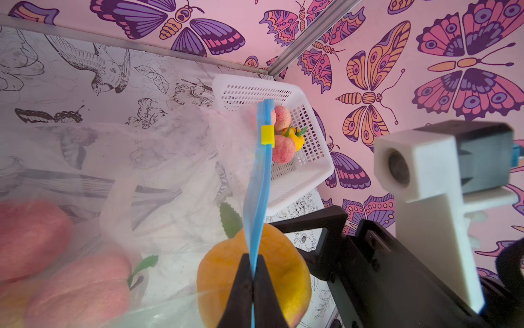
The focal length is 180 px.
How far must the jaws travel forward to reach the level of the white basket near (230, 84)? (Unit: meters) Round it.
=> Around 0.33 m to go.
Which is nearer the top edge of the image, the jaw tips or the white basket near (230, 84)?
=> The white basket near (230, 84) is closer to the top edge than the jaw tips.
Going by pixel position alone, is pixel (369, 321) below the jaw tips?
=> Yes.
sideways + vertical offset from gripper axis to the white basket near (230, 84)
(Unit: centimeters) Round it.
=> Move 5 cm left and 5 cm up.
